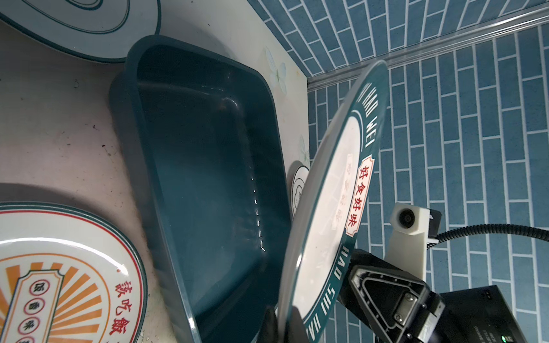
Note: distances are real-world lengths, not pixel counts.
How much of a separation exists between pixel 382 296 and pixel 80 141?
0.31 m

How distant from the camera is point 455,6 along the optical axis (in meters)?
0.54

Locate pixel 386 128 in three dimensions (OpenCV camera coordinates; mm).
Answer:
(360, -125, 696)

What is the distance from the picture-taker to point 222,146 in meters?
0.36

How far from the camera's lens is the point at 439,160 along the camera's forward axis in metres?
0.62

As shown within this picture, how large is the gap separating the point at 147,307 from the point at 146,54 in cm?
25.1

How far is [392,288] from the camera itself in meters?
0.18

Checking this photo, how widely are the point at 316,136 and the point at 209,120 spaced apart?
0.54m

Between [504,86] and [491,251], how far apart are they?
1.320 ft

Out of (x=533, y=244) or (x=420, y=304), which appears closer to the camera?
(x=420, y=304)

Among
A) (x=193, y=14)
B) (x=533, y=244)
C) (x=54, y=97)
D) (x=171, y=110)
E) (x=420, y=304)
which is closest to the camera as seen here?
(x=420, y=304)

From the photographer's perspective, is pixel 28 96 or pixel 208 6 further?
pixel 208 6

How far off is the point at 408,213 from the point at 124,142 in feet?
0.97

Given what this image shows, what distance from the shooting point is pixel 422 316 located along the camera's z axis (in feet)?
0.57

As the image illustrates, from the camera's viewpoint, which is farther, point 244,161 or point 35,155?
point 244,161

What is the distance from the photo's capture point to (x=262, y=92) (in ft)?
1.21

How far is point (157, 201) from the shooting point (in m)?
0.19

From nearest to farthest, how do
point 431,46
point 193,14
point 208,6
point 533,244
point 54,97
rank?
1. point 54,97
2. point 193,14
3. point 208,6
4. point 533,244
5. point 431,46

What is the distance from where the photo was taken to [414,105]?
2.184 ft

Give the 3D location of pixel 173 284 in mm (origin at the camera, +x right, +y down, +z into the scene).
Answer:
(-98, 104, 207)

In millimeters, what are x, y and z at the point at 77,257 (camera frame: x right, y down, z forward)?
(-178, 73, 195)

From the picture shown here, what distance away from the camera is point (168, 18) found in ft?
1.01

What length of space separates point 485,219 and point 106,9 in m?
0.84
